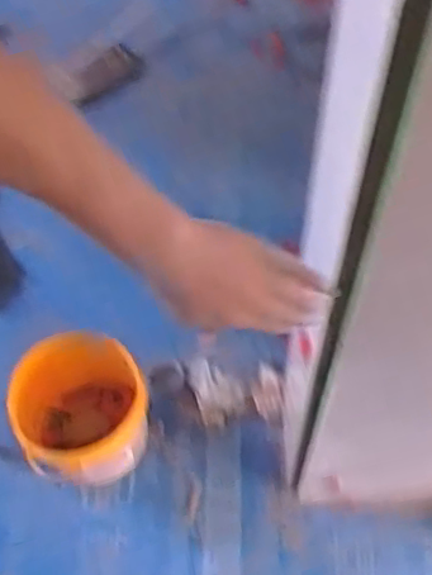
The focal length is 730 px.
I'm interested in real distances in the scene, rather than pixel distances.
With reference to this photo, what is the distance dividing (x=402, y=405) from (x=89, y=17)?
1.33 meters

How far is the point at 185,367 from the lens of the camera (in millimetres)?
1504

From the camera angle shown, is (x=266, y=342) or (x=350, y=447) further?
(x=266, y=342)

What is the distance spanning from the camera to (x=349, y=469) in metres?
1.27

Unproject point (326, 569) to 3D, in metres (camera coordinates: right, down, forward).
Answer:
(0.200, 0.507, 1.335)

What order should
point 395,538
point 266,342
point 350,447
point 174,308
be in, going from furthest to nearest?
point 266,342, point 395,538, point 350,447, point 174,308

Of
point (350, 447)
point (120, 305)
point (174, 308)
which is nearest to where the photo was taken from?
point (174, 308)

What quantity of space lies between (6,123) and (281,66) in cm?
152.3

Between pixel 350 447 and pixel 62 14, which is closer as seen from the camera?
pixel 350 447

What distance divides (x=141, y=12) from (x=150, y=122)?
1.144 feet

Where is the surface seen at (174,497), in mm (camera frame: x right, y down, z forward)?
(-79, 401, 1423)

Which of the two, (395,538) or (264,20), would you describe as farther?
(264,20)

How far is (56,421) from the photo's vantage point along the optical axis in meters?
1.44

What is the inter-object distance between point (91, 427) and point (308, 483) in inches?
16.99

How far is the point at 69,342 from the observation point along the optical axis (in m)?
1.29

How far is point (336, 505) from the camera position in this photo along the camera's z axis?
1384mm

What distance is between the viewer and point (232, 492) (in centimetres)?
141.9

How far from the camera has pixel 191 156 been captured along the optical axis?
1765 millimetres

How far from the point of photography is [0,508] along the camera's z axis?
141.5 centimetres

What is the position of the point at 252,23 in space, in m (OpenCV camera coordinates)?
(0.099, -0.713, 1.918)

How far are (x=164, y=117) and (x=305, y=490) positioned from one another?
3.195 ft

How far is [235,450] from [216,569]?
21.6 cm

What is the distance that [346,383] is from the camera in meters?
1.18
